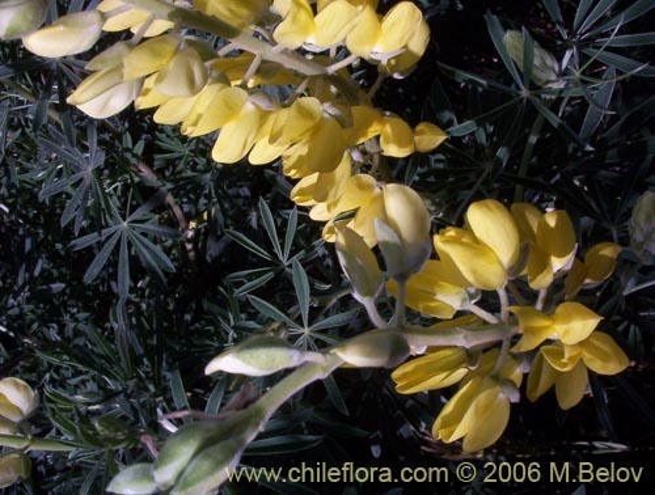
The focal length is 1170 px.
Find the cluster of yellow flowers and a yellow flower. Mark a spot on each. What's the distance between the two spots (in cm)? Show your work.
Cluster of yellow flowers: at (536, 326), depth ≈ 16.9 cm
Yellow flower: at (574, 367), depth ≈ 17.8 cm
Offset in the image plane ≈ 1.0 cm
Depth offset = 17.8 - 16.9 = 0.9 cm
Straight-line distance = √(offset in the image plane² + depth offset²) = √(1.0² + 0.9²) = 1.3 cm
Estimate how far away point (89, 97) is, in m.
0.17
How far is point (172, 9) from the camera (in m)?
0.17
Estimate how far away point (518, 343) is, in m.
0.17
